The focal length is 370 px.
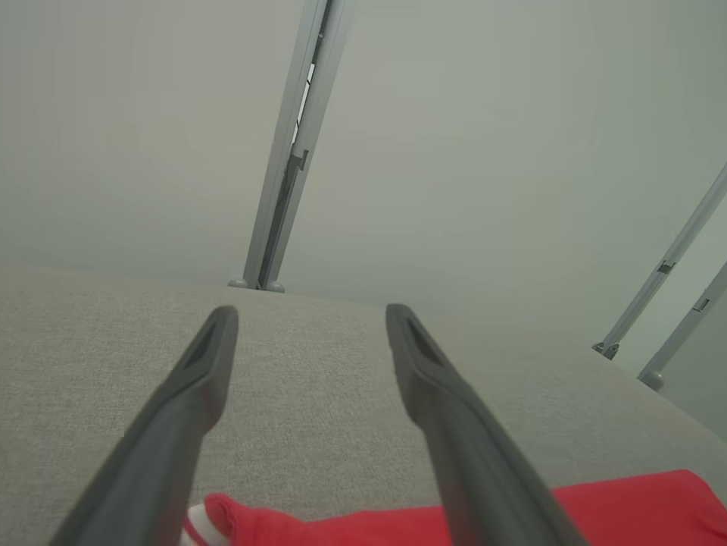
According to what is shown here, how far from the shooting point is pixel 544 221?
874 millimetres

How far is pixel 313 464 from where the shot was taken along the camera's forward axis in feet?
0.718

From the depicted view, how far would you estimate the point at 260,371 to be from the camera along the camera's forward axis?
0.279m

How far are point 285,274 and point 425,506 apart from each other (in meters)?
0.569

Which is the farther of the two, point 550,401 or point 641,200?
point 641,200

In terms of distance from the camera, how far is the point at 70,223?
0.544 meters

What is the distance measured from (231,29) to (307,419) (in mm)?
546

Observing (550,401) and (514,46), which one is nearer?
(550,401)

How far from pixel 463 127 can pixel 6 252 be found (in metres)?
0.813

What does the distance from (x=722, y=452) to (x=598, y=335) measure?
27.63 inches

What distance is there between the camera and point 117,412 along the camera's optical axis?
20.0 cm

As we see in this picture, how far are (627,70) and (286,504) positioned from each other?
0.953 meters

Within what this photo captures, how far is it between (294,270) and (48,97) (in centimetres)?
47.0

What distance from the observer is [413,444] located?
0.264 m

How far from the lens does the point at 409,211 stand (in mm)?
759

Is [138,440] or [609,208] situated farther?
[609,208]

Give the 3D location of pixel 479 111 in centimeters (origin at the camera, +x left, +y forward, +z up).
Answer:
(-20.9, 71.6, 29.3)

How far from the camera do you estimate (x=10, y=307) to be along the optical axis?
25.1 centimetres

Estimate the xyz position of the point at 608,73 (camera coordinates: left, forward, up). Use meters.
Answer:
(-0.465, 0.766, 0.381)

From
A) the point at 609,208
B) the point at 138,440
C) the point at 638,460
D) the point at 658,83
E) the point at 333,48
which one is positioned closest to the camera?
the point at 138,440

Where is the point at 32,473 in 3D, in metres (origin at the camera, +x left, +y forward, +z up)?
(0.159, 0.154, -0.097)

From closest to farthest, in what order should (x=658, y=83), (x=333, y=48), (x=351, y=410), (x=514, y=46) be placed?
(x=351, y=410) < (x=333, y=48) < (x=514, y=46) < (x=658, y=83)

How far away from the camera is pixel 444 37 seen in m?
0.640
